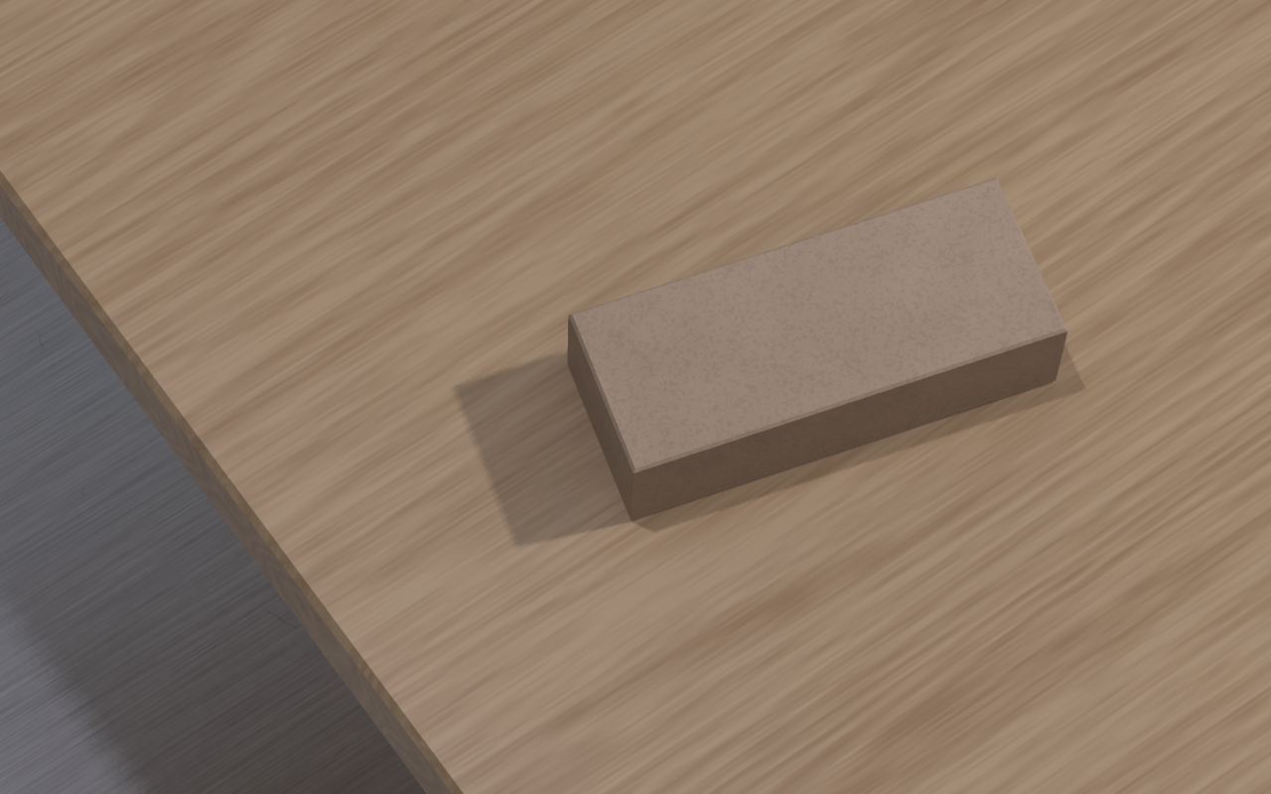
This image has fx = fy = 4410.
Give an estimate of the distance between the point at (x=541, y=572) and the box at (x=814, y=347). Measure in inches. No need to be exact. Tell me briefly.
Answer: They're about 4 inches apart.
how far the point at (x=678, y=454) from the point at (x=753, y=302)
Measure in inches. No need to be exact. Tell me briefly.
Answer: I get 2 inches.
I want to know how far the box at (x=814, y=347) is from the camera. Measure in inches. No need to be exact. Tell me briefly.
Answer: Maybe 45 inches.
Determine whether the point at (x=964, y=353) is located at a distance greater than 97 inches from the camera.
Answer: no
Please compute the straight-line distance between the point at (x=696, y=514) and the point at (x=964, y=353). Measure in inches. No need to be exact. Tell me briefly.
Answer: That's roughly 3 inches.
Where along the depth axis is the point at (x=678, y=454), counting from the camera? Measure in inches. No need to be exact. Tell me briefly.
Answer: 44 inches.
